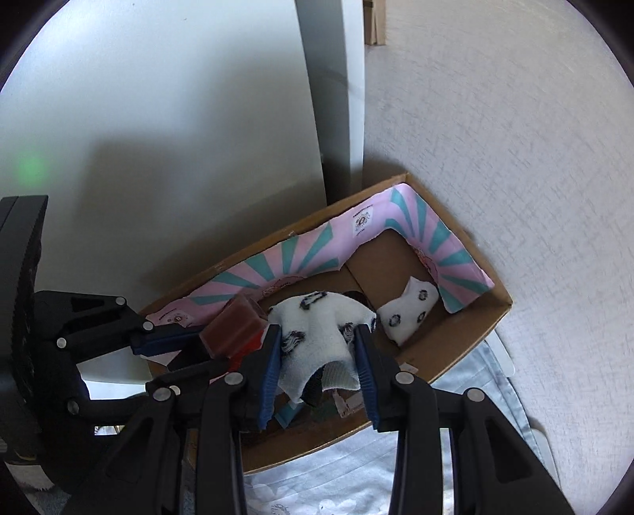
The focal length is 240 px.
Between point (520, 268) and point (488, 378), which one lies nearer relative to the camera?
point (520, 268)

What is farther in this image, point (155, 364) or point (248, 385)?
point (155, 364)

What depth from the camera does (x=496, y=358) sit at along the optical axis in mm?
200

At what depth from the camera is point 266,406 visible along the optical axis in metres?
0.068

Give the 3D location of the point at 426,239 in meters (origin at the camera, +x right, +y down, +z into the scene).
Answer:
(0.106, -0.026, 0.217)

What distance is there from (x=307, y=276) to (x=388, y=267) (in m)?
0.091

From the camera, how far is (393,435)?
20.4 cm

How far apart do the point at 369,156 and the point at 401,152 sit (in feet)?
0.163

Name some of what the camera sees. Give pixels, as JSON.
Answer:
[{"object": "pale patterned cloth", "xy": [357, 483]}, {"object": "tube", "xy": [234, 325]}]

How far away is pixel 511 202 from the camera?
11.8 centimetres

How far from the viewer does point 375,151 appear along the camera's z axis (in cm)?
22.4

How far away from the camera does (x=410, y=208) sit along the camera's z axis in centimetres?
21.7

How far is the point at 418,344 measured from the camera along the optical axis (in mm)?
215

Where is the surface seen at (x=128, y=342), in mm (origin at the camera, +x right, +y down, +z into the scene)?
(-142, 57, 137)

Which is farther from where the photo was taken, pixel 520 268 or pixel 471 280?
pixel 471 280

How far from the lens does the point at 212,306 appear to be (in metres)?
0.217

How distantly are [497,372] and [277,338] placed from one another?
0.262 meters
